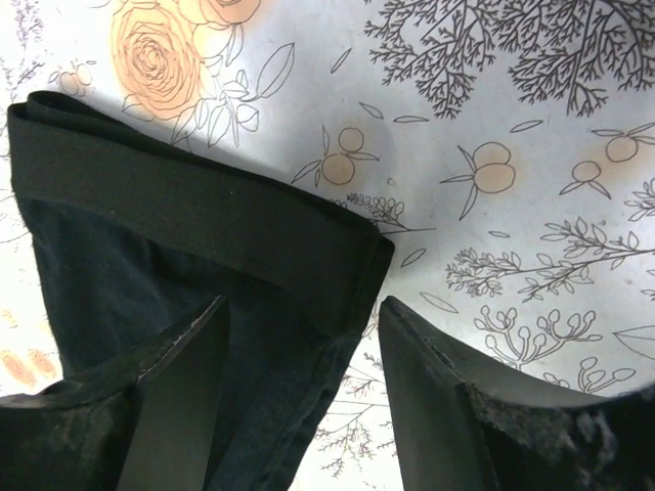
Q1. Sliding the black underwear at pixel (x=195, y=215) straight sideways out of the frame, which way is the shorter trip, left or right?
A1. Left.

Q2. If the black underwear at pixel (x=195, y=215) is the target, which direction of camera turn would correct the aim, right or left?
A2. Left.

